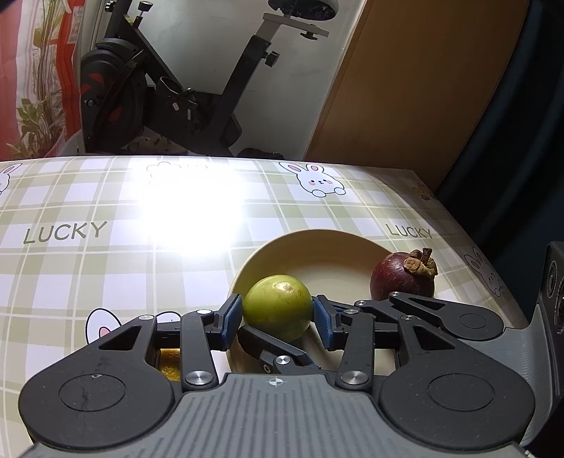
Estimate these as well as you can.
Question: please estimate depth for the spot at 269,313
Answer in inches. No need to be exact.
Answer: It's roughly 6 inches from the lens.

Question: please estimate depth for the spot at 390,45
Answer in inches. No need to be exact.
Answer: It's roughly 14 inches from the lens.

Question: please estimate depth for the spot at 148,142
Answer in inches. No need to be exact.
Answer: It's roughly 40 inches from the lens.

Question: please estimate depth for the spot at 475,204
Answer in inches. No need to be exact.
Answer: It's roughly 18 inches from the lens.

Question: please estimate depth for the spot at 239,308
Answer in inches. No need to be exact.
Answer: It's roughly 5 inches from the lens.

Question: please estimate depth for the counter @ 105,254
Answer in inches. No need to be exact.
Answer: It's roughly 7 inches from the lens.

